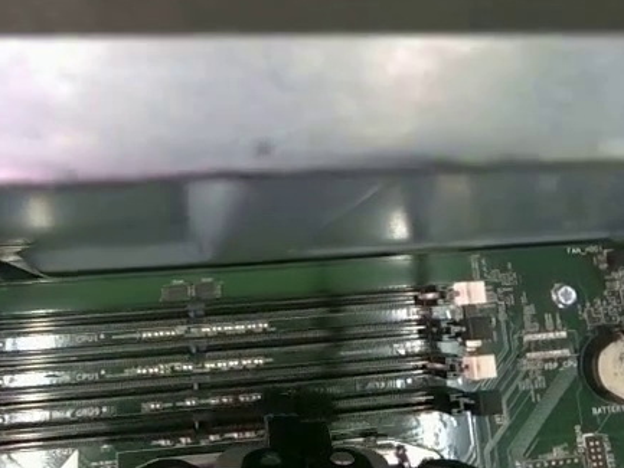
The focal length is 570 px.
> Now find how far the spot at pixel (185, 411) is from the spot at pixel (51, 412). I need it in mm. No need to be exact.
37mm
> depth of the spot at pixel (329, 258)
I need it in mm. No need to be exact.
180mm
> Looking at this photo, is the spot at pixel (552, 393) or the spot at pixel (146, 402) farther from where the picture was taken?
the spot at pixel (552, 393)
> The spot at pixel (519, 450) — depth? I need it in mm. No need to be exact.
184mm
